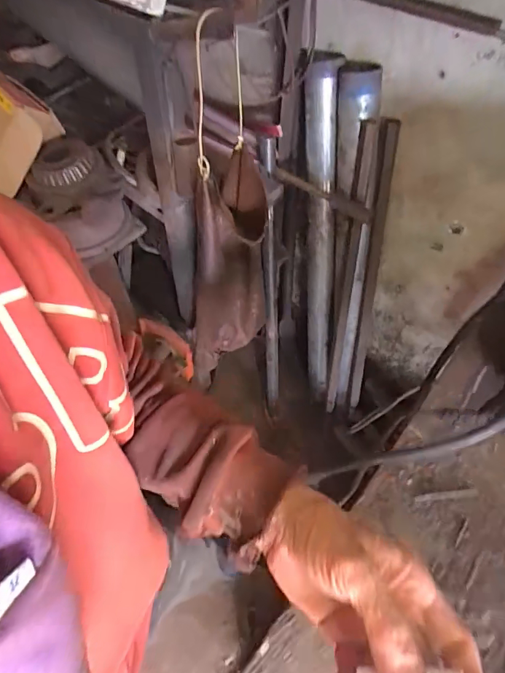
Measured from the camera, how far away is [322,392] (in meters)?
1.49

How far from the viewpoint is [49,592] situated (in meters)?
0.19

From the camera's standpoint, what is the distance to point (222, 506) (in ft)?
1.10

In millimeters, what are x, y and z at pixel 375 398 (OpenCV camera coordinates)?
(403, 200, 1412)

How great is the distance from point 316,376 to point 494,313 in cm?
83.6

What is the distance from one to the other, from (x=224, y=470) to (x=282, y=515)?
5.4 centimetres

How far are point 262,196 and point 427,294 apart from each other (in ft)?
1.84

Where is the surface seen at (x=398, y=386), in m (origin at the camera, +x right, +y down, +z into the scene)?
(0.462, 0.154, 1.364)

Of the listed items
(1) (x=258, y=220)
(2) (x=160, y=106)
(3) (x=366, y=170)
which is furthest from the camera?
(3) (x=366, y=170)

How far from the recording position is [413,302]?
1136 millimetres

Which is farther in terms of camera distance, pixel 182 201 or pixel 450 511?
pixel 182 201

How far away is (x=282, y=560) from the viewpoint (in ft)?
1.04

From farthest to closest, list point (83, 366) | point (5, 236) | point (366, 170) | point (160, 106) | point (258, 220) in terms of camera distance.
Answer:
point (366, 170) > point (258, 220) > point (160, 106) > point (83, 366) > point (5, 236)

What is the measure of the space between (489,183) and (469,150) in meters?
0.08

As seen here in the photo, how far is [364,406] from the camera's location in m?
1.43

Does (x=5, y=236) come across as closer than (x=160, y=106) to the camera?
Yes

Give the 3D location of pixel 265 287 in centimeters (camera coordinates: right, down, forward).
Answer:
(3.0, -12.6, 104.8)

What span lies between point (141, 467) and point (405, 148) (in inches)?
35.32

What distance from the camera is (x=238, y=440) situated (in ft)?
1.10

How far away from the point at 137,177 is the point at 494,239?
782 mm

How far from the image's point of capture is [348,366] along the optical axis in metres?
1.30

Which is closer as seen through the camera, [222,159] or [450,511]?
[450,511]

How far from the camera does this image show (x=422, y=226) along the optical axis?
0.99 metres
